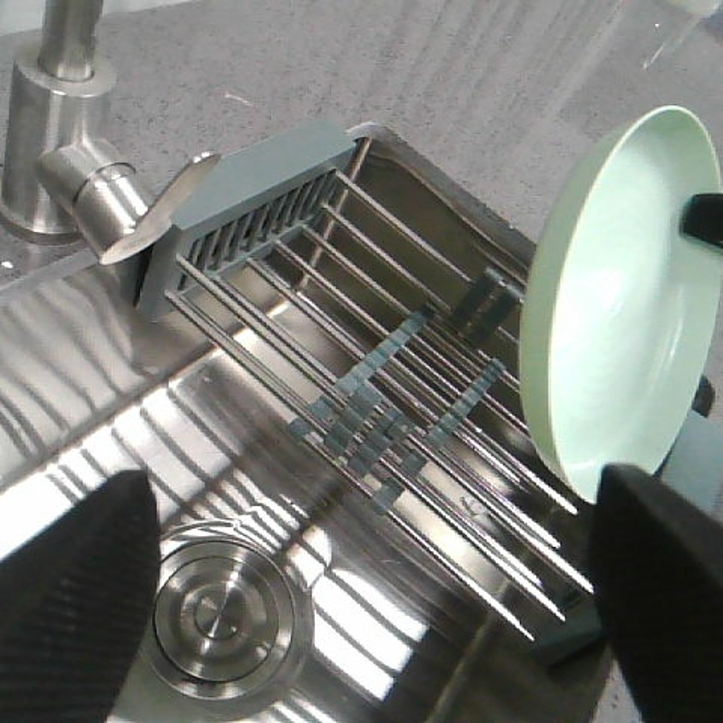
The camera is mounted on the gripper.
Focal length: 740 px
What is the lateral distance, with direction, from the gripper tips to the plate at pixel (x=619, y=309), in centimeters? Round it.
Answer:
13 cm to the right.
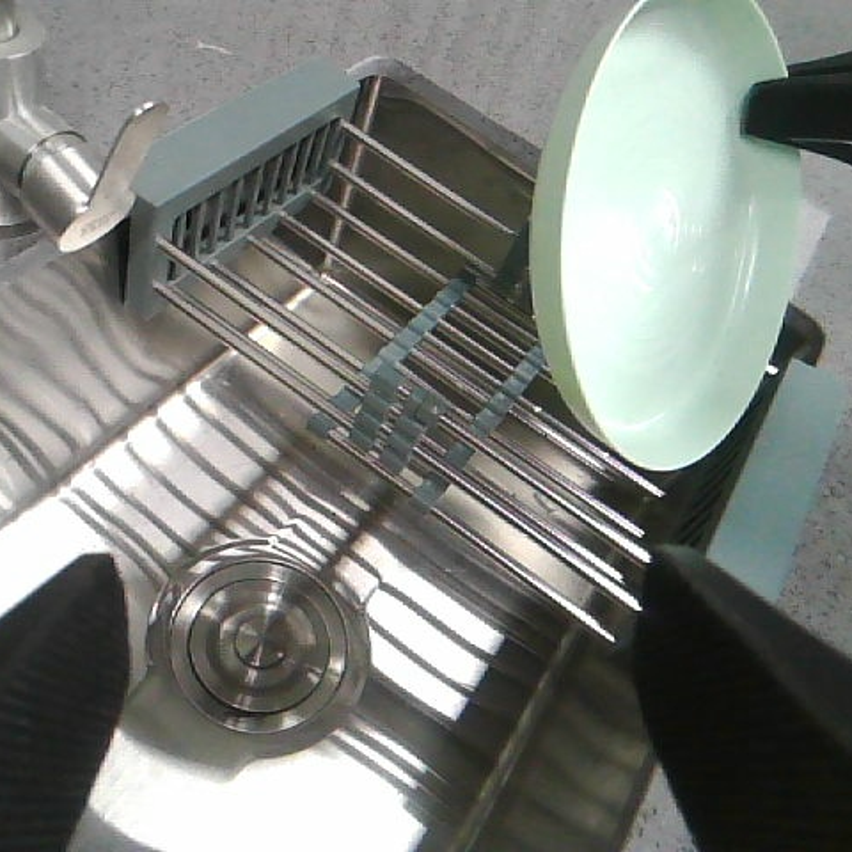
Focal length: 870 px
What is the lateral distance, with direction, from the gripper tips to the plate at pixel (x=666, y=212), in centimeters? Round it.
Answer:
12 cm to the right.
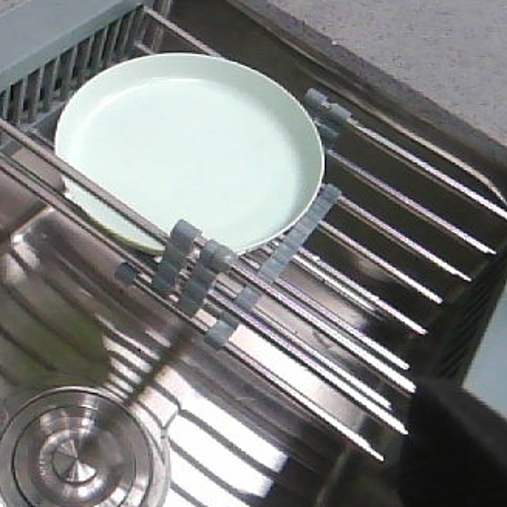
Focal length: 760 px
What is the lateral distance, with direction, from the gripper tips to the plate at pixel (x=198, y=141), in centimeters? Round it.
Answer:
2 cm to the right.
